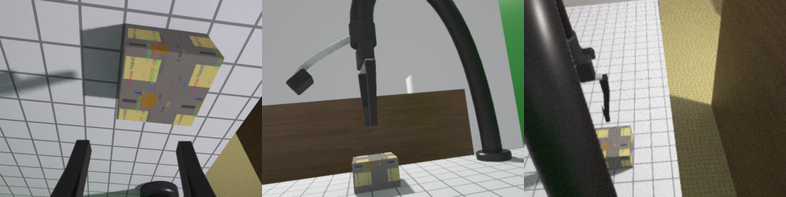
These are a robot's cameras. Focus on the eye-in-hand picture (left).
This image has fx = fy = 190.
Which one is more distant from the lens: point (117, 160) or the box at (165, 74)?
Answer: point (117, 160)
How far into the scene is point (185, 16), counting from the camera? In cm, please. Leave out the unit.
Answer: 20.6
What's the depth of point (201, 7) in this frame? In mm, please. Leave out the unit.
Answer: 200
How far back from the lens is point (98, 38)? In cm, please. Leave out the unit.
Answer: 22.2
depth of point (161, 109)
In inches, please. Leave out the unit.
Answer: 8.5
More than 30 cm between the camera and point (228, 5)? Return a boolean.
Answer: false
